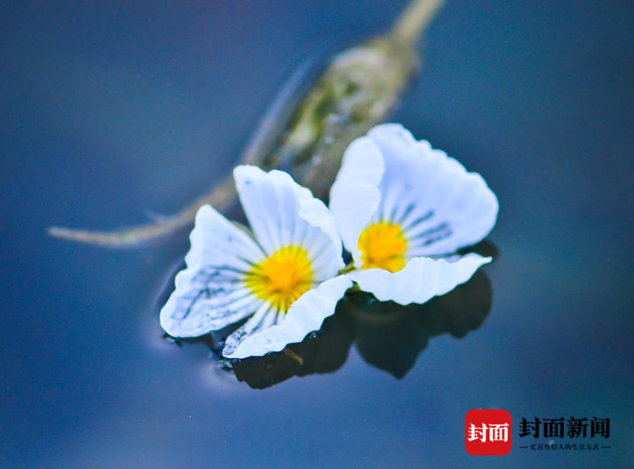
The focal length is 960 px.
<question>width of the white flower @ [259, 269]?</question>
<answer>0.025m</answer>
<question>Tell me the distance from the camera to the pair of white blossom @ [307, 241].</question>
<answer>0.136m</answer>
<question>Which object is physically larger, the pair of white blossom @ [307, 241] or the white petal @ [418, 278]?</question>
<answer>the pair of white blossom</answer>
